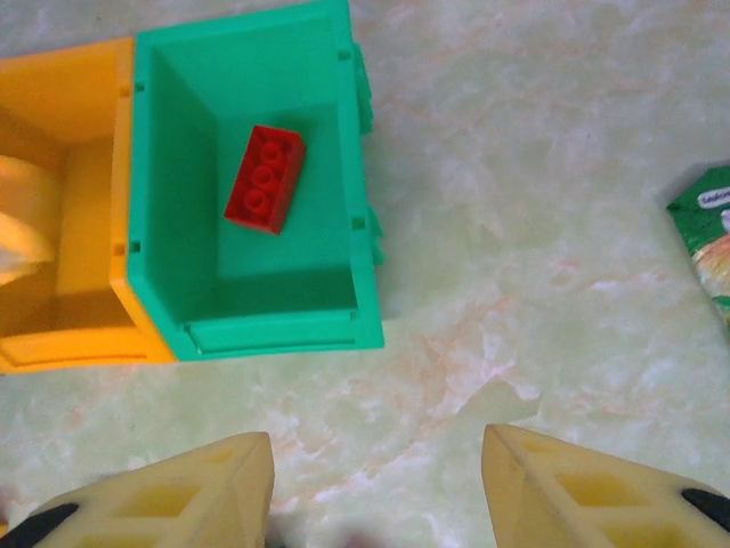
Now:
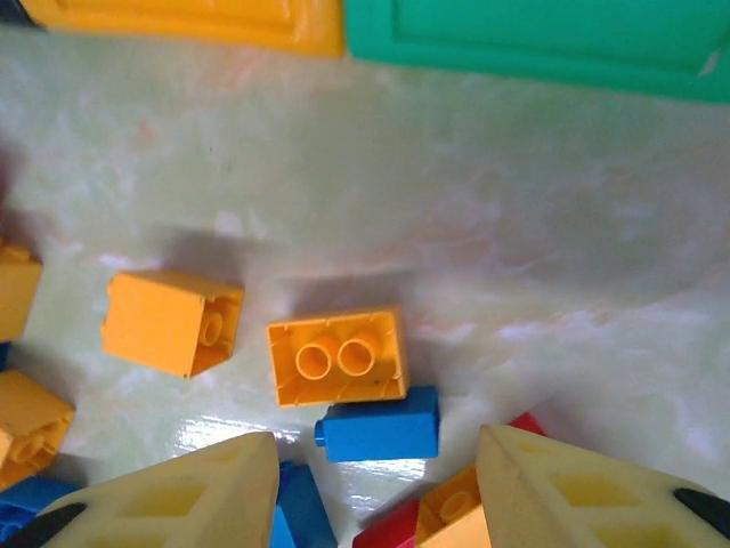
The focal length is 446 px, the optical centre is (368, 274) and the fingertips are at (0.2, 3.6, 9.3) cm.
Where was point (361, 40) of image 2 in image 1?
[182, 356]
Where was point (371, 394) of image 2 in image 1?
out of view
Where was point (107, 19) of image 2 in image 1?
[43, 367]
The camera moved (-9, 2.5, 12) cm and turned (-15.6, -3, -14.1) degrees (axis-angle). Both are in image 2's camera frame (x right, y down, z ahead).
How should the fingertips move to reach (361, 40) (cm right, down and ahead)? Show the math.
Match in image 1: (182, 356)
Lens distortion: small
With the camera's turn undone = (182, 356) rotated by (15.6, 3, 14.1) degrees = (209, 190)
Parallax in x = 209 − 361 = -152 px
Pixels from centre = 209 − 368 = -159 px
Depth = (focal length × move right − pixels from centre × move ahead) / parallax = (446 × (-9) − (-159) × 12) / (-152) = (-4014 − (-1908)) / (-152) = -2106 / (-152) = 13.9 cm
Right of the camera = (x − centre x) × depth / focal length = (361 − 368) × 13.9 / 446 = -0.2 cm
Down from the camera = (y − centre y) × depth / focal length = (40 − 274) × 13.9 / 446 = -7.3 cm
Offset = (right, down, depth) − fingertips = (-0.2, -7.3, 13.9) − (0.2, 3.6, 9.3) = (-0.4, -10.9, 4.6) cm
Between the fingers? no
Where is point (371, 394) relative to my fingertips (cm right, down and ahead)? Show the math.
Match in image 1: out of view, so can't triangulate
Estimated depth ≈ 15.7 cm
Right of the camera = (x − centre x) × depth / focal length = (371 − 368) × 15.7 / 446 = 0.1 cm
Down from the camera = (y − centre y) × depth / focal length = (394 − 274) × 15.7 / 446 = 4.2 cm
Offset = (right, down, depth) − fingertips = (0.1, 4.2, 15.7) − (0.2, 3.6, 9.3) = (-0.1, 0.6, 6.4) cm
Between the fingers? no
